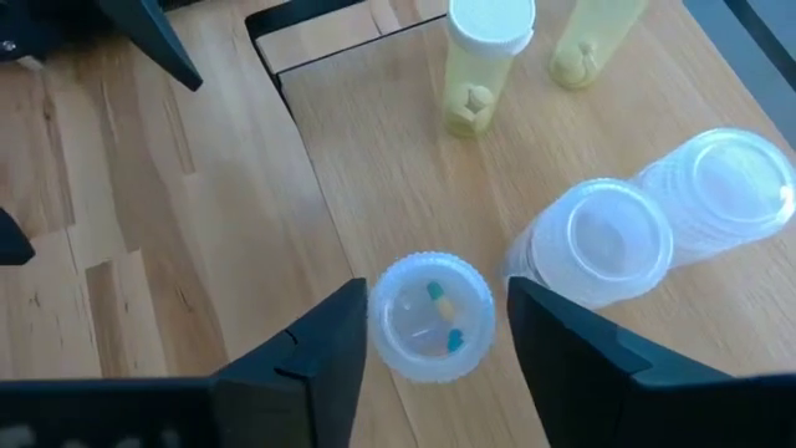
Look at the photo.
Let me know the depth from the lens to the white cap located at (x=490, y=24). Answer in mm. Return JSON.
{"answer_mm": 121}
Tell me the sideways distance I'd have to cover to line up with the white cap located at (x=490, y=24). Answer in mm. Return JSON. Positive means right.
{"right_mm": 15}
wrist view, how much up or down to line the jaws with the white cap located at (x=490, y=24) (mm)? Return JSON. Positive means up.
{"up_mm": 70}
